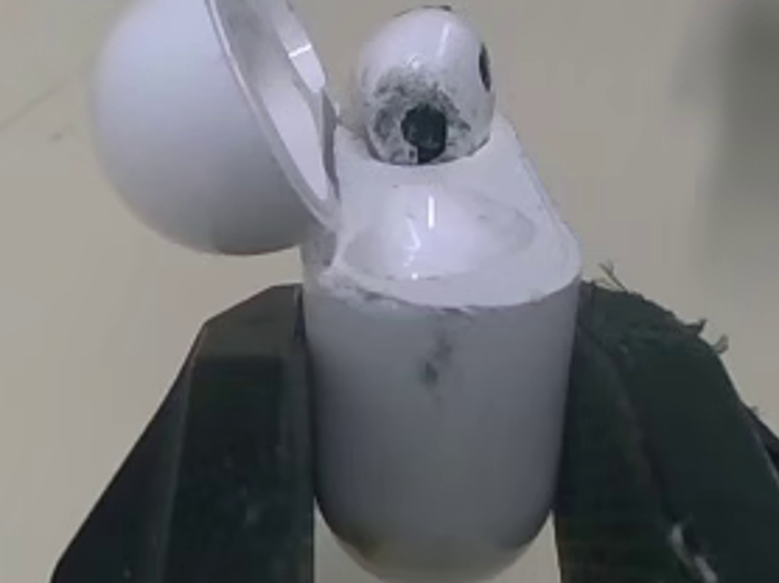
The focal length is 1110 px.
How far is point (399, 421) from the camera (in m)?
0.08
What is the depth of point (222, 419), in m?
0.07
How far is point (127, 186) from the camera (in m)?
0.08
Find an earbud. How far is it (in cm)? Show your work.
Position in the image: (427, 102)
Endpoints: (425, 9), (425, 163)
Apparent size = 163 - 9 = 154 px
Real size: about 1.1 cm
Depth = focal length * real size / apparent size = 1110 * 1.1 / 154 = 7.9 cm
